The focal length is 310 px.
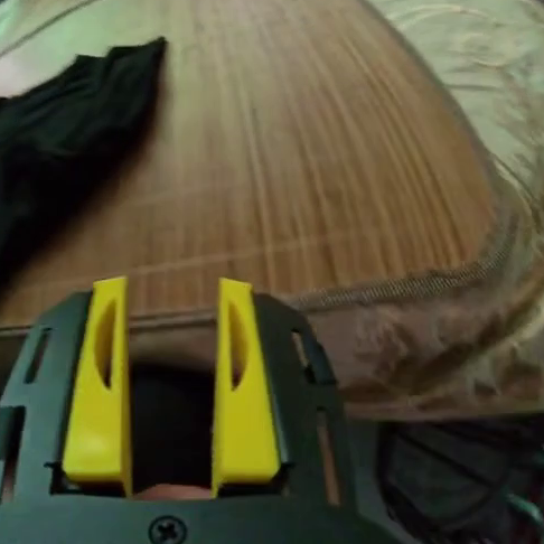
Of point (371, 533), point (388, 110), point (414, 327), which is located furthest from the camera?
point (388, 110)

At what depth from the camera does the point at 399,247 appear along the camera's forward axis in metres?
0.208

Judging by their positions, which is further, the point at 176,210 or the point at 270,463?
the point at 176,210

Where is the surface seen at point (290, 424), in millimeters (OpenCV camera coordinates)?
(6, 36, 70)

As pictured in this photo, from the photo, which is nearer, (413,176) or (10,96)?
(413,176)

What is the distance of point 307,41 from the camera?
304 mm

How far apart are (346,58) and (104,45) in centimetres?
38.3

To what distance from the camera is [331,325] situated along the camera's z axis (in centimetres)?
21.0

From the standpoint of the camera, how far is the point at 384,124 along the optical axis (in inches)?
9.69

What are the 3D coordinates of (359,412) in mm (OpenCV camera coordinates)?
(86, 123, 269)

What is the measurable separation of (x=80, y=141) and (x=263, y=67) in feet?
0.712

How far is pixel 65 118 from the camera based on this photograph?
31.6 cm

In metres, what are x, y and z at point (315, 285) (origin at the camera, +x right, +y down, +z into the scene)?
(0.028, 0.009, 0.207)

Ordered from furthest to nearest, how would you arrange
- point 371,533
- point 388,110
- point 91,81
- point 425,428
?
1. point 425,428
2. point 91,81
3. point 388,110
4. point 371,533

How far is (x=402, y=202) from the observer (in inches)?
8.64

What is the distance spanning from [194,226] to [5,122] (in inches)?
17.08

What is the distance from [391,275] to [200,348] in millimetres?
139

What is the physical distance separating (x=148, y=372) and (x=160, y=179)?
0.169 meters

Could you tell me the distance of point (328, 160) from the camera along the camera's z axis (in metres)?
0.241

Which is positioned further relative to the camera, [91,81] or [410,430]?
[410,430]

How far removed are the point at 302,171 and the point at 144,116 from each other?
19.0cm

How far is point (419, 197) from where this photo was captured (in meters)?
0.219

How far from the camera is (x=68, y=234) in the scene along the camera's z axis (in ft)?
0.831
